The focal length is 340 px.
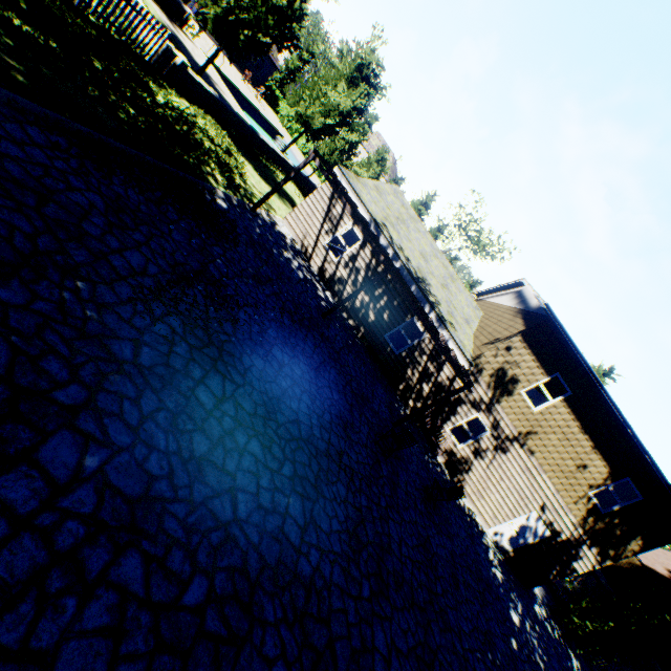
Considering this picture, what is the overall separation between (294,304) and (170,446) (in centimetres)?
697

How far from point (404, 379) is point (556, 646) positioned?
499 inches

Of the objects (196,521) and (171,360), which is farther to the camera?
(171,360)

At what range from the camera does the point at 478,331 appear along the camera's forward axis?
1861cm

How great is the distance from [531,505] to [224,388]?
594 inches

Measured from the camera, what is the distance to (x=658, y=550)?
32.6 meters

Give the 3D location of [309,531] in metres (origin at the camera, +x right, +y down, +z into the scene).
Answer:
(-0.43, 3.24, 5.55)

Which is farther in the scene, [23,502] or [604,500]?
[604,500]

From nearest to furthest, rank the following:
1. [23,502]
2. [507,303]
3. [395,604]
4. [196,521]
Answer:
[23,502], [196,521], [395,604], [507,303]

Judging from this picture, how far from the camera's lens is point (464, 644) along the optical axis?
7758mm

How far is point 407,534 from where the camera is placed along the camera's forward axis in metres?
8.42

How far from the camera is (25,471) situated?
296 cm

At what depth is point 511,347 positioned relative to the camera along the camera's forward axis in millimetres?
13859

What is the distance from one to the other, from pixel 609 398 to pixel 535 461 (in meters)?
3.90

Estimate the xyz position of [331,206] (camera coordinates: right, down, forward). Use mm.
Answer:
(-163, -5756, 14914)

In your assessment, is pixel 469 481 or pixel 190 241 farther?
pixel 469 481

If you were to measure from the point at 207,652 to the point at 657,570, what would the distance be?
43402 mm

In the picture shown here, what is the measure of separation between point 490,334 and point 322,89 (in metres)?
18.5

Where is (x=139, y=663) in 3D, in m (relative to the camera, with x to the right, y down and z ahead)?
(-1.68, 2.82, 2.89)

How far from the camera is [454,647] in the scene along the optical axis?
7.30 m

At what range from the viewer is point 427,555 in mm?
8703

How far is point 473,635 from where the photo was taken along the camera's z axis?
8.34 metres

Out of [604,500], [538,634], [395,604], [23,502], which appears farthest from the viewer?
[604,500]
